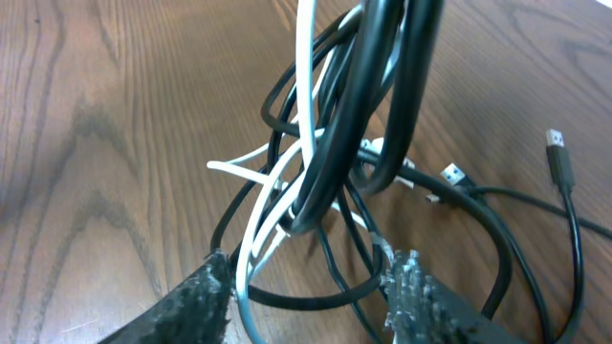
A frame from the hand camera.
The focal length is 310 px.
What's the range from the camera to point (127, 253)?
~8.2 inches
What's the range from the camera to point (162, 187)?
~9.3 inches
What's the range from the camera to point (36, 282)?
~7.8 inches
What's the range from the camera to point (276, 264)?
~7.9 inches
